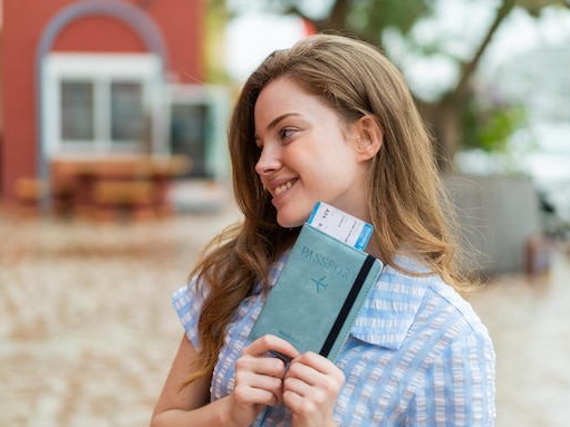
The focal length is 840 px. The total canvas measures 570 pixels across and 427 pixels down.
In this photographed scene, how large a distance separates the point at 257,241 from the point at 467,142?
11.2 metres

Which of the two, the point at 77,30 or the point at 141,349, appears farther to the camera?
the point at 77,30

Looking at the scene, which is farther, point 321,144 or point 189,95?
point 189,95

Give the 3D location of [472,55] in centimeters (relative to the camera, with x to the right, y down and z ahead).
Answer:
(185, -156, 828)

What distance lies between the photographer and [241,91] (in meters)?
1.48

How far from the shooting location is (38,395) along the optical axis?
14.6ft

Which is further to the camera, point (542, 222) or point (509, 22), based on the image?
point (542, 222)

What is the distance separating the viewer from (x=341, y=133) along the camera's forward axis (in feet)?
4.42

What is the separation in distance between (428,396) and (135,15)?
15020 millimetres

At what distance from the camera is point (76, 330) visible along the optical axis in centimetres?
593

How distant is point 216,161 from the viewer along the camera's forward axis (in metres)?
15.4

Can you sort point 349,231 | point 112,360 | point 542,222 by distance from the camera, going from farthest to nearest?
point 542,222
point 112,360
point 349,231

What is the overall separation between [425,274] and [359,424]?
0.26 m

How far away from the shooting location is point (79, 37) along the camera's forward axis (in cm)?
1533

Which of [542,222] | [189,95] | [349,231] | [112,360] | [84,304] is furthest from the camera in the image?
[189,95]

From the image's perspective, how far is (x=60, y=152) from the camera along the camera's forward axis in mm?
15248

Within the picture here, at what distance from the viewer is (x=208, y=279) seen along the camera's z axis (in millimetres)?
1522

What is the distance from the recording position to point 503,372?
500cm

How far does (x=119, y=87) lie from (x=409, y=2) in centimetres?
762

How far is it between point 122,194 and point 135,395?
9.02 meters

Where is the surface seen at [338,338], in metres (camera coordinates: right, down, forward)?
(0.08, 0.18, 1.21)

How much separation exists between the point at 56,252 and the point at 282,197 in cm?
877

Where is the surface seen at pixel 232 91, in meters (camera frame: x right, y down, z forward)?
(-1.02, -2.37, 16.47)
